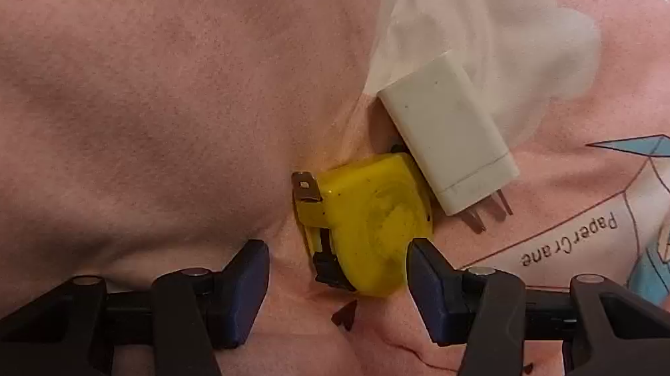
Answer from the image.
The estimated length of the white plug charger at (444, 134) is five centimetres.
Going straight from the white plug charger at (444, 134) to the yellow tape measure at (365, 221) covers four centimetres.
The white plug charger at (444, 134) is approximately three centimetres in width.
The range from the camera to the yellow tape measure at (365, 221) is sixteen centimetres.
